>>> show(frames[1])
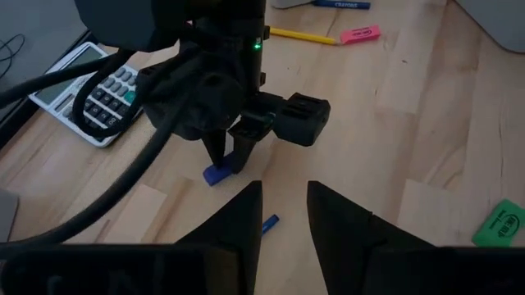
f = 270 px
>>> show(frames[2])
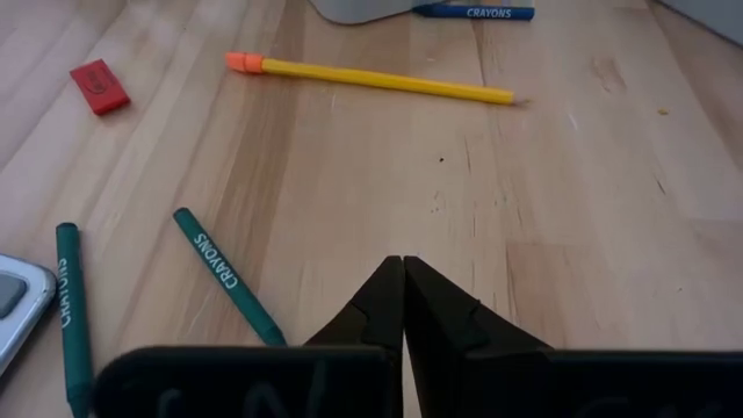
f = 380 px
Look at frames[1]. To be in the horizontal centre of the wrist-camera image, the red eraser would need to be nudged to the left.
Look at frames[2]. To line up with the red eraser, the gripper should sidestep left.
